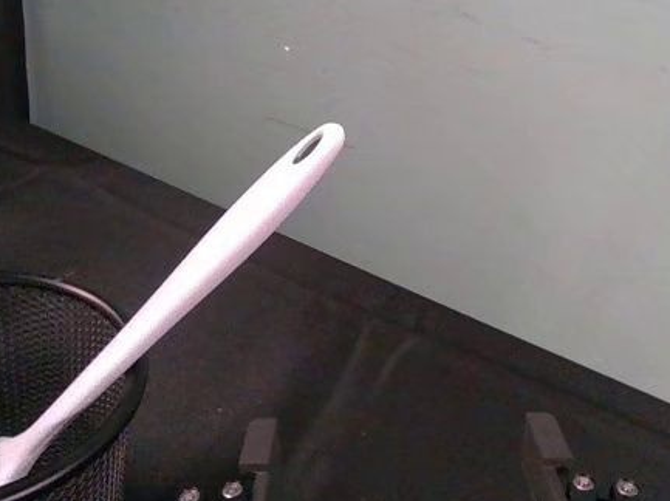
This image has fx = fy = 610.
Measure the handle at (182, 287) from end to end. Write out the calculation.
True size ≈ 12.1 cm
Opposite edges: (29, 441), (342, 128)
Size in pixels = √((342 − 29)² + (441 − 128)²) = 443 px
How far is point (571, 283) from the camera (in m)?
0.71
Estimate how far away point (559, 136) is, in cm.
64.4
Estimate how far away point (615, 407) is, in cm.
35.0
